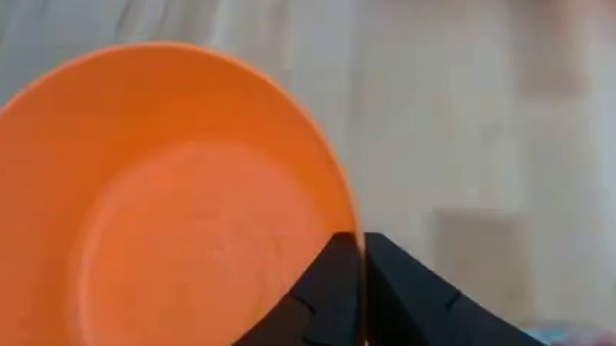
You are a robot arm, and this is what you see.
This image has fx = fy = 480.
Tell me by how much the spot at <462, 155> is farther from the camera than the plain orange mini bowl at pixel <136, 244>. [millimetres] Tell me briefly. That's about 106 mm.
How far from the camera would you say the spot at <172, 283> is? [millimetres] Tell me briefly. I'd estimate 142 mm.
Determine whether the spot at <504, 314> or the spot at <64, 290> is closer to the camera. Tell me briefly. The spot at <64, 290>, by the look of it.
